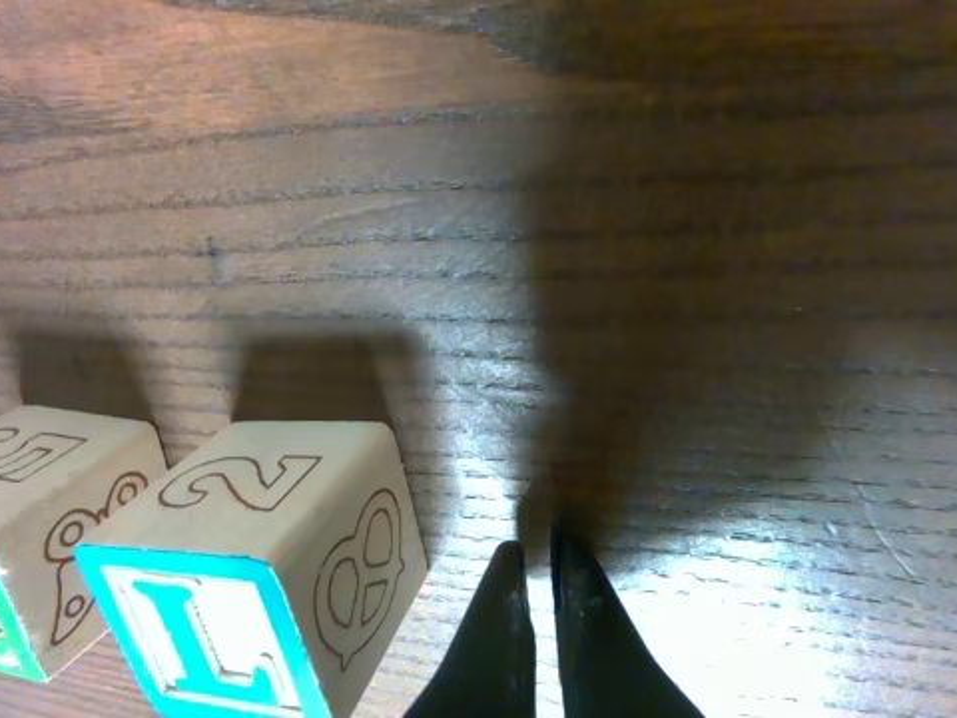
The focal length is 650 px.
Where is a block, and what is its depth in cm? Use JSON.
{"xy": [254, 569], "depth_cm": 7.2}
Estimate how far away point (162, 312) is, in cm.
9.8
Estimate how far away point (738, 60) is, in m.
0.07
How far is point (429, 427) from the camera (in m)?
0.09
